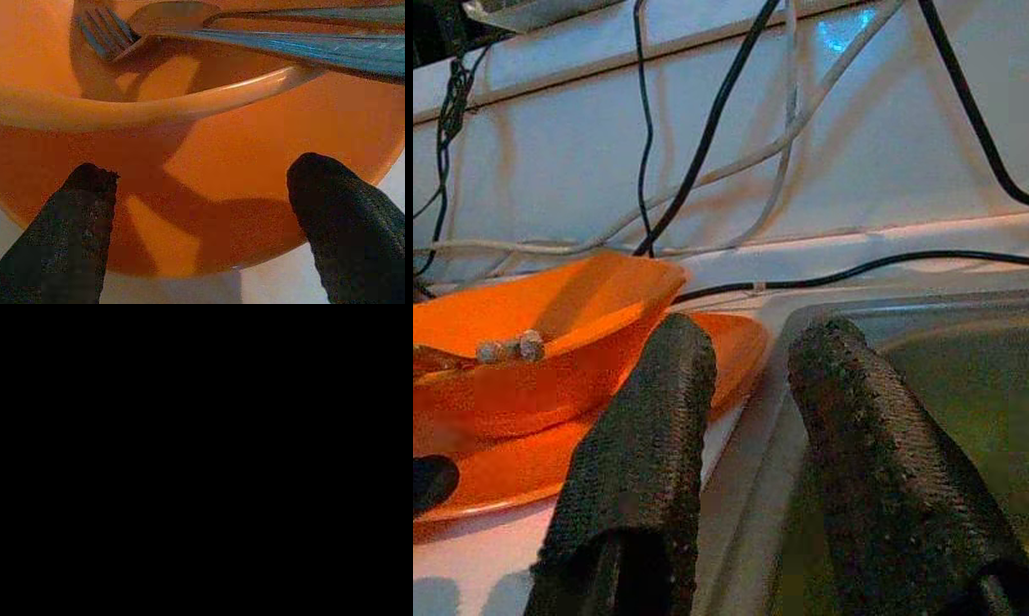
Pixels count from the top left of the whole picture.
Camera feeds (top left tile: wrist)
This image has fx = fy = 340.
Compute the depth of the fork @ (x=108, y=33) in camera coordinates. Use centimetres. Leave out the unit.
15.8
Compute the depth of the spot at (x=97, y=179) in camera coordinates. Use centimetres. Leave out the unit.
8.4
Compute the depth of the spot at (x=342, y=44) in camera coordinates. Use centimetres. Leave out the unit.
7.1
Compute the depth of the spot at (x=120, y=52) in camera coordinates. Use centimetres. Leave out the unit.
15.7
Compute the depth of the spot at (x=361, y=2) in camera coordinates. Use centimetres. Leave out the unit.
8.9
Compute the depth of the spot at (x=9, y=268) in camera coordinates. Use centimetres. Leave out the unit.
6.0
